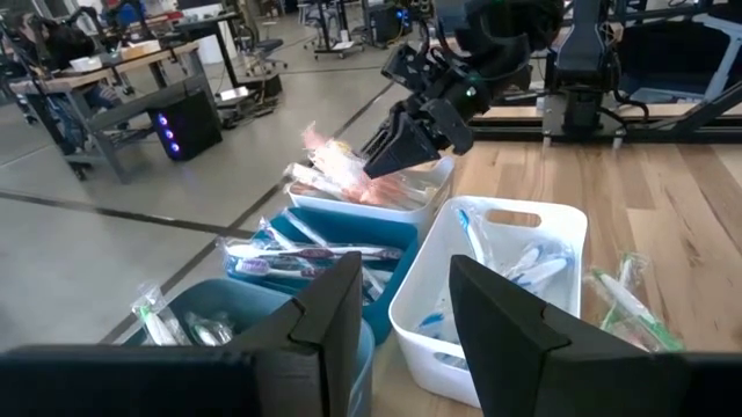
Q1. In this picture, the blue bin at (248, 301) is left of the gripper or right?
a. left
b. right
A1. a.

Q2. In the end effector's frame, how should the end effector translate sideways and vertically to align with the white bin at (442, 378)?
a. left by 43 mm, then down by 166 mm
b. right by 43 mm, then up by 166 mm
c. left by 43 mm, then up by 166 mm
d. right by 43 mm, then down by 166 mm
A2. d.

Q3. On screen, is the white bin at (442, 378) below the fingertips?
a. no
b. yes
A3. b.

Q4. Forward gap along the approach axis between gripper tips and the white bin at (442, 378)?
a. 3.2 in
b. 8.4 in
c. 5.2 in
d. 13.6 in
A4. c.

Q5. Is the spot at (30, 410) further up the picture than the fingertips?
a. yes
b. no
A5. b.

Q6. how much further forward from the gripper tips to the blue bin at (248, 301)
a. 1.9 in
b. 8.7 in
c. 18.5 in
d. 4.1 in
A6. b.

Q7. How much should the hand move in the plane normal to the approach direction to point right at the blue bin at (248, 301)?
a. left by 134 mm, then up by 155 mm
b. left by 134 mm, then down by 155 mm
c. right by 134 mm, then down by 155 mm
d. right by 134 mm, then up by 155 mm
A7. b.

